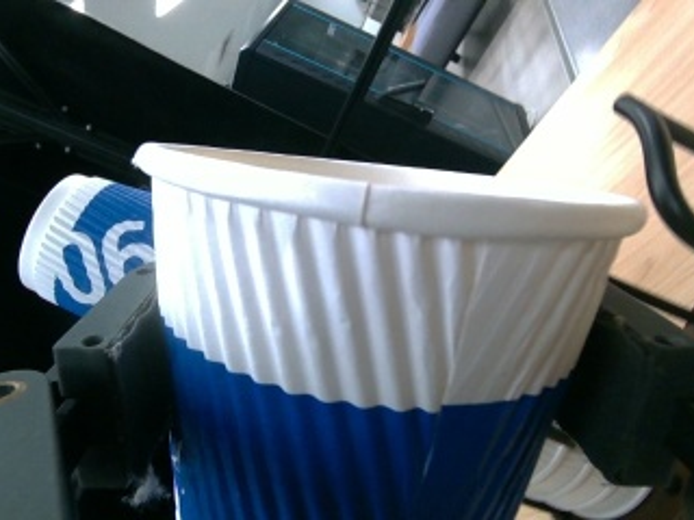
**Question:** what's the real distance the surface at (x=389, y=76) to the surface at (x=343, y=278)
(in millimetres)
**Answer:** 1772 millimetres

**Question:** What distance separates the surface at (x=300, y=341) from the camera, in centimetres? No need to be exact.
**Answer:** 5 centimetres

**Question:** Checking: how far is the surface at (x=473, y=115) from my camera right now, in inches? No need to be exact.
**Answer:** 72 inches

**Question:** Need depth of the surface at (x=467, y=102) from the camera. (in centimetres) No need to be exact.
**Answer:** 190 centimetres

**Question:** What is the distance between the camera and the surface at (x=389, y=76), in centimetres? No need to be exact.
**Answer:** 169 centimetres

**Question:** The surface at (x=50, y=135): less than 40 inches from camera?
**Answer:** no

